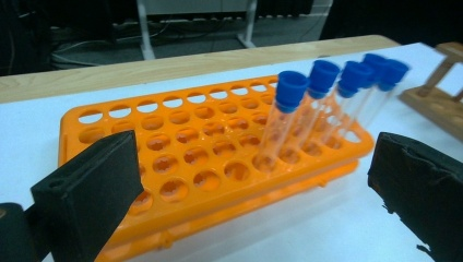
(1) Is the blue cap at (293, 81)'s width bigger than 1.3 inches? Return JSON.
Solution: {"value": false}
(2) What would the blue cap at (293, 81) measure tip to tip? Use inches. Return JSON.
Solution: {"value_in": 0.9}
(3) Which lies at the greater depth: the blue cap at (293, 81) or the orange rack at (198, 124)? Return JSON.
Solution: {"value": "orange rack"}
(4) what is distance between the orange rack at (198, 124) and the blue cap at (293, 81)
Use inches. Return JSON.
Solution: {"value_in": 3.6}
